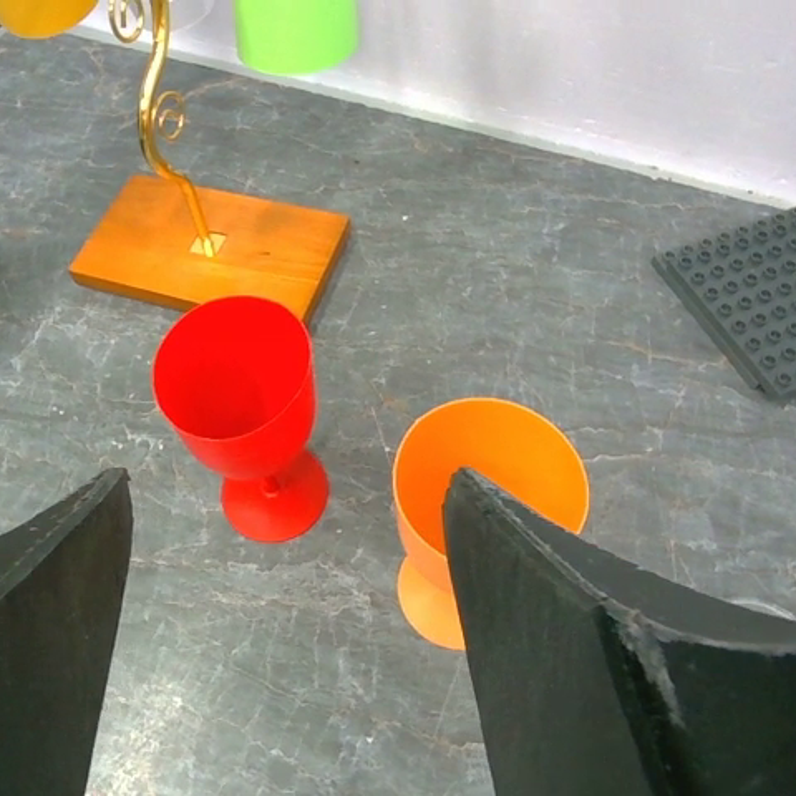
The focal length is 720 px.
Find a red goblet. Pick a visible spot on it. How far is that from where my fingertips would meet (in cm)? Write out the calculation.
Where the fingertips would meet: at (287, 481), depth: about 15.0 cm
Red goblet: at (232, 368), depth: about 40.6 cm
Ahead = object depth - fingertip depth = 40.6 - 15.0 = 25.6 cm
Right of the fingertips: about -3.3 cm
Down from the fingertips: about -3.5 cm
Total distance = sqrt(ahead^2 + right^2 + down^2) = sqrt(25.6^2 + (-3.3)^2 + (-3.5)^2) = 26.0 cm
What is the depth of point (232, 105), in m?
0.722
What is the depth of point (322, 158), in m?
0.668
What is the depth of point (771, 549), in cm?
44.2
